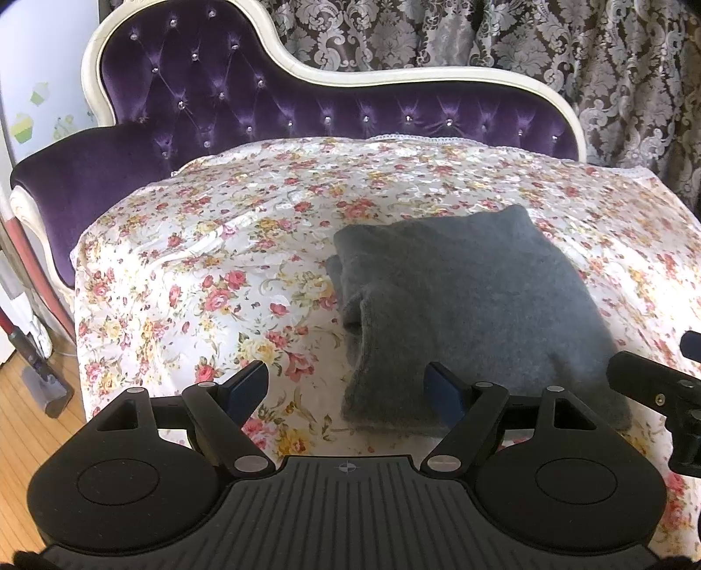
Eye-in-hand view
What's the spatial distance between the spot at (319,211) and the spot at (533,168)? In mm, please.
~453 mm
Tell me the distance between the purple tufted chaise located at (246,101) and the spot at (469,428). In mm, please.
~787 mm
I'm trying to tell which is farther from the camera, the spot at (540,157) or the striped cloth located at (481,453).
not in frame
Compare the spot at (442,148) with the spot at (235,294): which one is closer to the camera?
the spot at (235,294)
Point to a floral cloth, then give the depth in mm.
(197,263), 330 mm
